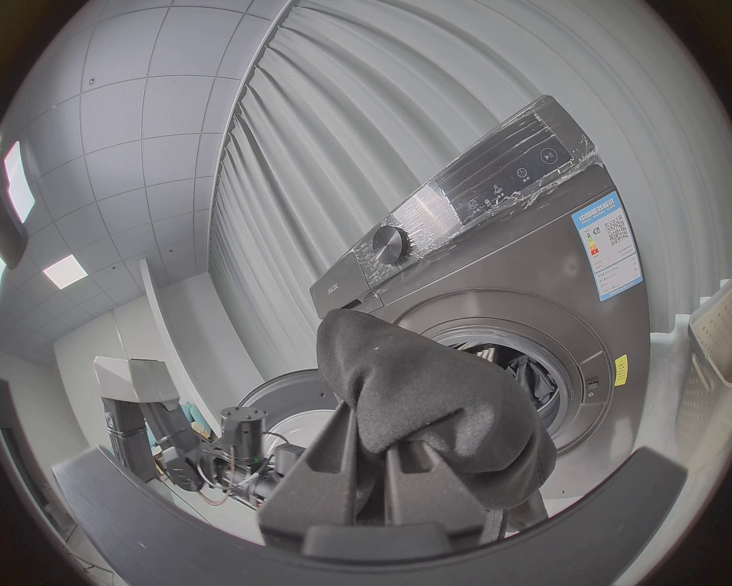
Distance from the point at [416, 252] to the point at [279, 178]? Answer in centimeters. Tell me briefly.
I get 132.1 cm.
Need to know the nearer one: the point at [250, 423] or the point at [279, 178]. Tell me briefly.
Looks like the point at [250, 423].
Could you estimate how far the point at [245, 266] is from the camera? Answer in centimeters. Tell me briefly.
About 201.5 cm.
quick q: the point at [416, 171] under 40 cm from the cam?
No
